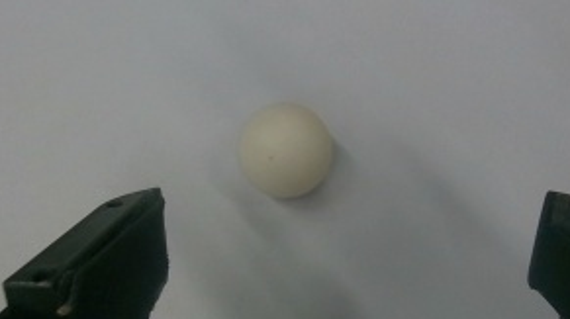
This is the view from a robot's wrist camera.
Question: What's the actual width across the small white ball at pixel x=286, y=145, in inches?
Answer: 1.4 inches

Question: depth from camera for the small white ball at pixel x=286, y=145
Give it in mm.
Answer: 163 millimetres

